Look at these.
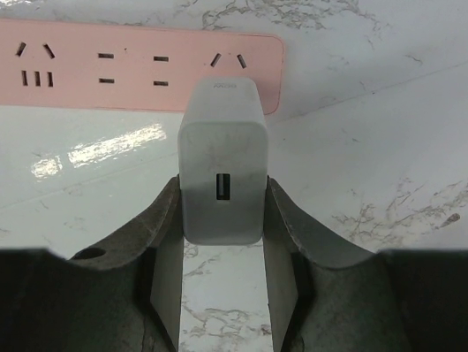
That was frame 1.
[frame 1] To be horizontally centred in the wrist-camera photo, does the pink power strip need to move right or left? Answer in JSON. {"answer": "right"}
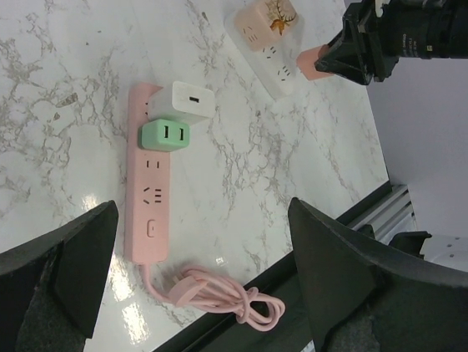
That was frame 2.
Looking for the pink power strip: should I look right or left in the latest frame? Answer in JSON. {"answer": "left"}
